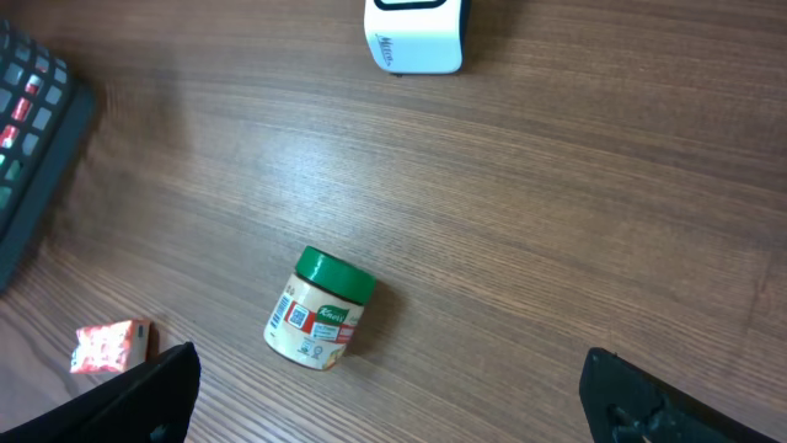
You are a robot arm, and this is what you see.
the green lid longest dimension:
62mm
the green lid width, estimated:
25mm
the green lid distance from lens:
303mm
